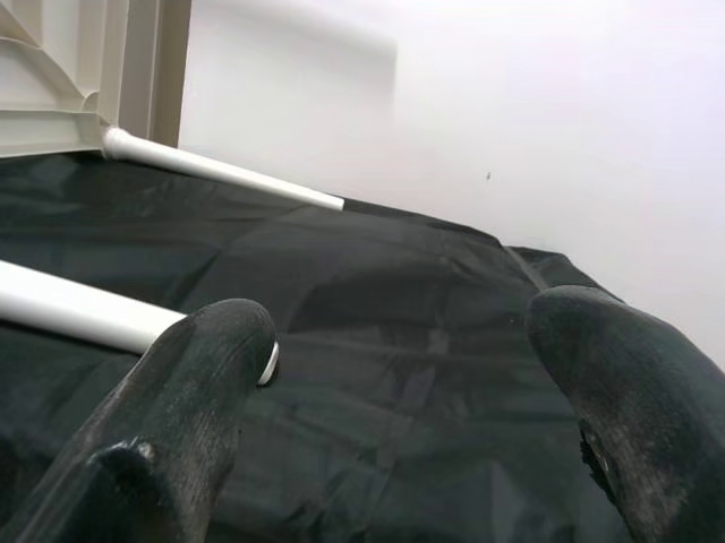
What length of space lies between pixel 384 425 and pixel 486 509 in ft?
0.189

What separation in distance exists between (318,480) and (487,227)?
66.0 centimetres

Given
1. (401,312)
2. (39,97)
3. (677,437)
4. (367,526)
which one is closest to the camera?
(677,437)

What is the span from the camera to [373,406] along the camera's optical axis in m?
0.237

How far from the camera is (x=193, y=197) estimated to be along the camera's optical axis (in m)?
0.586

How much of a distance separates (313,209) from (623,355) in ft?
1.987

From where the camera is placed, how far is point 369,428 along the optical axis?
221 millimetres

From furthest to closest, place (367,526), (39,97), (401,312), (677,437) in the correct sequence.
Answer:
(39,97), (401,312), (367,526), (677,437)

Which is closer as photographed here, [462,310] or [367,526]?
[367,526]

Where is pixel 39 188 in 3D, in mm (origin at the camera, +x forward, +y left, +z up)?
(473, 335, 79)

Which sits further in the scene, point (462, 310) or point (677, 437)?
point (462, 310)

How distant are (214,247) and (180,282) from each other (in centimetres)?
8.8

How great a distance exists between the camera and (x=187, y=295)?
0.995 feet

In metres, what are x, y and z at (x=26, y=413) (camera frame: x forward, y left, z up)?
(0.191, 0.140, -0.062)

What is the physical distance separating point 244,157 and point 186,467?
766 mm

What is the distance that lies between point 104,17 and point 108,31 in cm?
1.8

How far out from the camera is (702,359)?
66mm

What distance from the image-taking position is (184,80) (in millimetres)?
753

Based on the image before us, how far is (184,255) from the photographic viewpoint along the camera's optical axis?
37.2cm

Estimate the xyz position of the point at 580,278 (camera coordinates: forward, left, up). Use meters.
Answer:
(0.670, -0.317, -0.020)

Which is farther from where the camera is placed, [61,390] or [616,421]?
[61,390]

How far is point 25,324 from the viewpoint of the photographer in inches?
9.50

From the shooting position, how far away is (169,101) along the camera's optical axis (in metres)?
0.763
